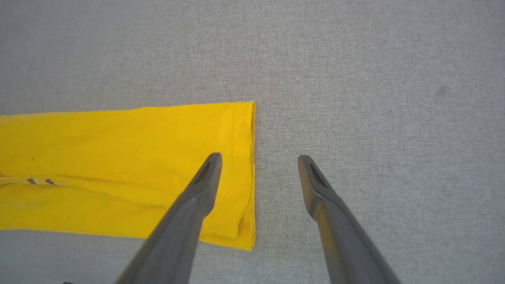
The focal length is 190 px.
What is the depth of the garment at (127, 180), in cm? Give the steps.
Real size ≈ 13.1 cm
Endpoints: (127, 110), (127, 236)
Size in the image = 236 - 110 = 126 px
Depth = focal length · real size / size in the image = 190 · 13.1 / 126 = 19.8 cm
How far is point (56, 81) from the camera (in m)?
0.239
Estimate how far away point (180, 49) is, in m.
0.212
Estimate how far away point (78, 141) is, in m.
0.211
